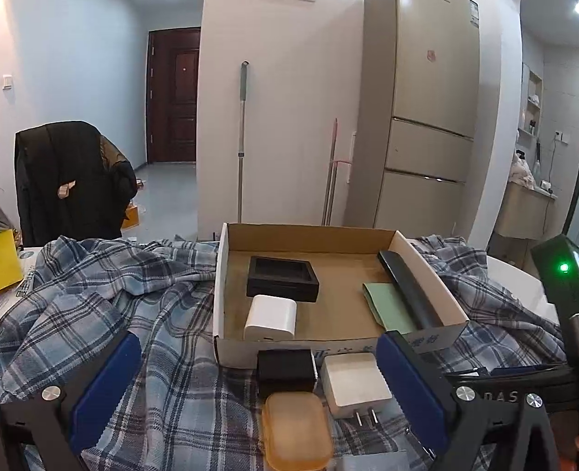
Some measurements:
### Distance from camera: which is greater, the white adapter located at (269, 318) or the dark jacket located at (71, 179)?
The dark jacket.

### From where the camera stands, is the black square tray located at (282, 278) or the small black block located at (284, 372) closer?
The small black block.

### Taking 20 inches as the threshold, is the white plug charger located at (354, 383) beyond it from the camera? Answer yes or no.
No.

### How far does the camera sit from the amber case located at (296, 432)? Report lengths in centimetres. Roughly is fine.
14 centimetres.

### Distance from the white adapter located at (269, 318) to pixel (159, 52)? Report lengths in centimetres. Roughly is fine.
448 centimetres.

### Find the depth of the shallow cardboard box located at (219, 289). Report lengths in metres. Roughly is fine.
0.23 metres.

